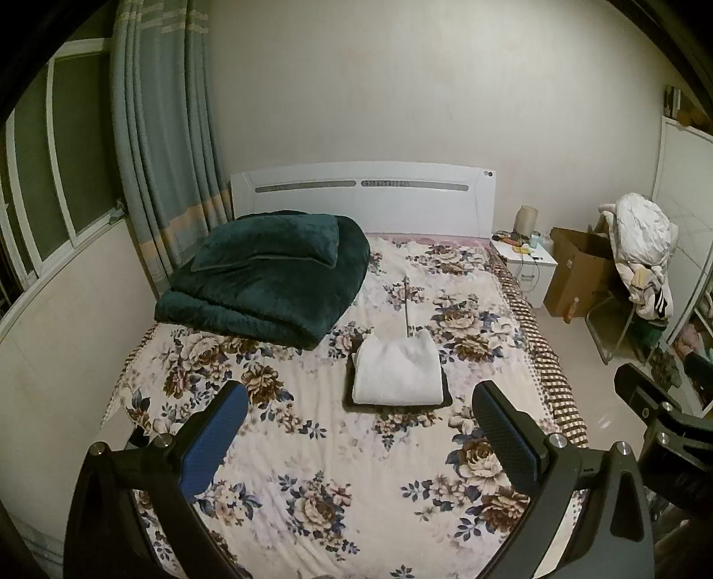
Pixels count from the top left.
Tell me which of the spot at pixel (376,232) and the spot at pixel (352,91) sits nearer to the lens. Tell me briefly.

The spot at pixel (352,91) is nearer the lens.

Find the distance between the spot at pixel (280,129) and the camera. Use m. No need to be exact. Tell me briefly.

Its depth is about 1.4 m.

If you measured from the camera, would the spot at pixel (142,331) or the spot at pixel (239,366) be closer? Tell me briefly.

The closer one is the spot at pixel (239,366).

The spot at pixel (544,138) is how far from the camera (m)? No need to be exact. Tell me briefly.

1.3 m from the camera.

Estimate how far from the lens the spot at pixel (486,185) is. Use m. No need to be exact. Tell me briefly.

Depth: 1.5 m.

